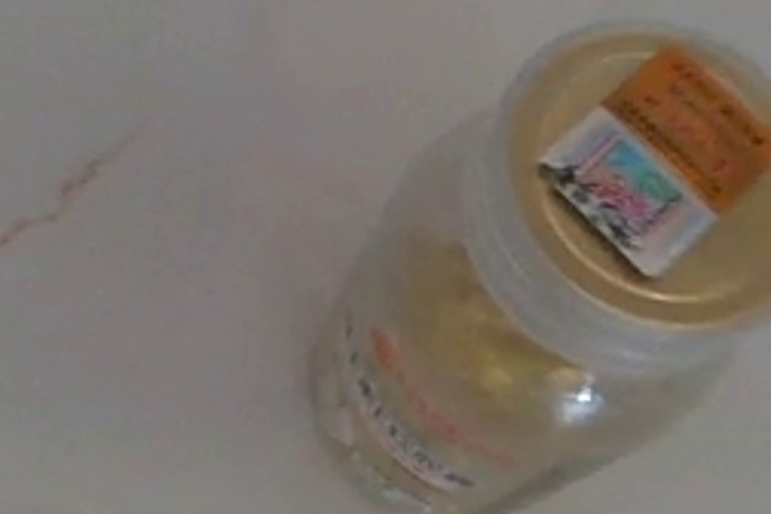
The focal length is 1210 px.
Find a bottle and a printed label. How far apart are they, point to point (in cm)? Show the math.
Bottle: pixel (567, 267), depth ≈ 12.8 cm
Printed label: pixel (662, 160), depth ≈ 13.2 cm
Gap in the image plane ≈ 1.7 cm
Depth gap = 13.2 - 12.8 = 0.4 cm
Straight-line distance = √(gap in the image plane² + depth gap²) = √(1.7² + 0.4²) = 1.7 cm
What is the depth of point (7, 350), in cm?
21.3
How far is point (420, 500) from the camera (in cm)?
19.8
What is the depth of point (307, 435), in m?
0.215
